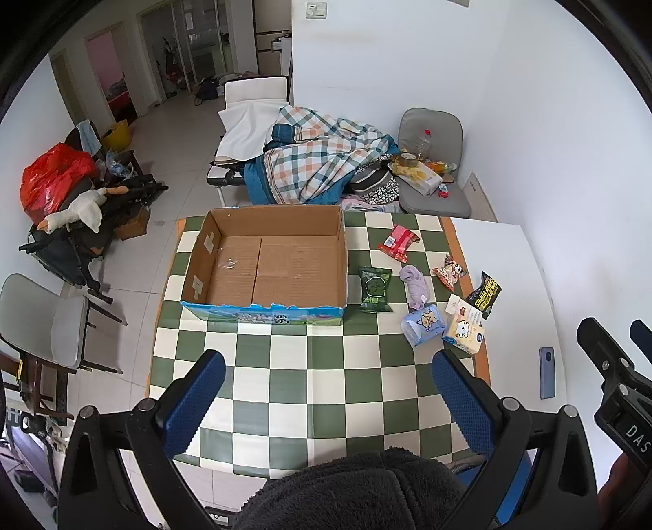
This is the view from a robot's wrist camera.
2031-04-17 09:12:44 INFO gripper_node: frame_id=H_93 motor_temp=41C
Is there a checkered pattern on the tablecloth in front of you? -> Yes, there is.
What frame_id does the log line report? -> The log line reports a frame_id of H_93.
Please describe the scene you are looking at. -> I'm looking down at a table with a green and white checkered cloth, holding an open cardboard box and several small colourful packets. Around it are grey and white chairs, some piled with fabric and other items, and a red plastic bag sits on a dark heap to the left. A tiled floor leads back to some doorways.
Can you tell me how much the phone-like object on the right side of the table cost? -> I can't tell what it cost from a photo.
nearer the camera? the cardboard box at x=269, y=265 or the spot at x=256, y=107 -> cardboard box at x=269, y=265
